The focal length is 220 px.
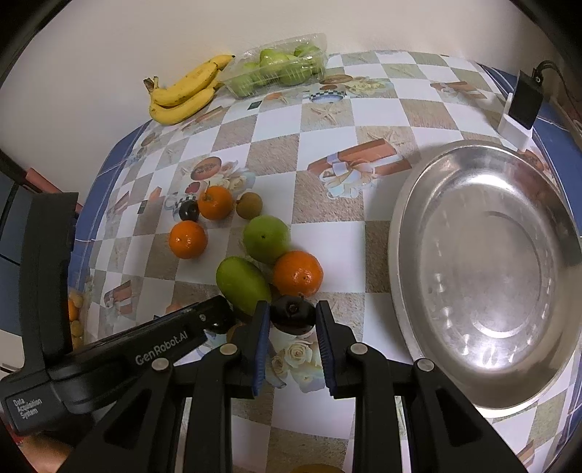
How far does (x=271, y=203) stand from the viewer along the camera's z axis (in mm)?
222

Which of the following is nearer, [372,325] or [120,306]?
[372,325]

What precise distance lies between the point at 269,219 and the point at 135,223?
0.901 feet

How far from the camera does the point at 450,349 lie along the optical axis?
0.127 m

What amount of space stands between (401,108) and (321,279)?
0.238 meters

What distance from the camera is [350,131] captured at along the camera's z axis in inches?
8.76

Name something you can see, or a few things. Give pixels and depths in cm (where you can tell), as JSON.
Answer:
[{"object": "steel plate", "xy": [487, 272]}, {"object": "orange", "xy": [298, 272], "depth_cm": 15.9}]

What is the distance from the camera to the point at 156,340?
0.333ft

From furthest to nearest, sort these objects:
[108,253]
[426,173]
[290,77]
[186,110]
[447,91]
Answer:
[186,110]
[108,253]
[290,77]
[447,91]
[426,173]

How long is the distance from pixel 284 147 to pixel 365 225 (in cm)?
13.7

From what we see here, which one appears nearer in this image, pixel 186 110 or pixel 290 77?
pixel 290 77

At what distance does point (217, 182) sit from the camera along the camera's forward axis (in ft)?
0.855

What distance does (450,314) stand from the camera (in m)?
0.137

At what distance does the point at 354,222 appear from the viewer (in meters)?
0.188

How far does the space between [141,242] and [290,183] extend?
0.233 meters

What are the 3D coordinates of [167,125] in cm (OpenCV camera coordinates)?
(-28.1, -28.8, 39.8)

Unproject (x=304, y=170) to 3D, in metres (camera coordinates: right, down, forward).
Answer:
(0.015, -0.084, 0.223)

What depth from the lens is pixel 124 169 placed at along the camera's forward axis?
1.334 ft
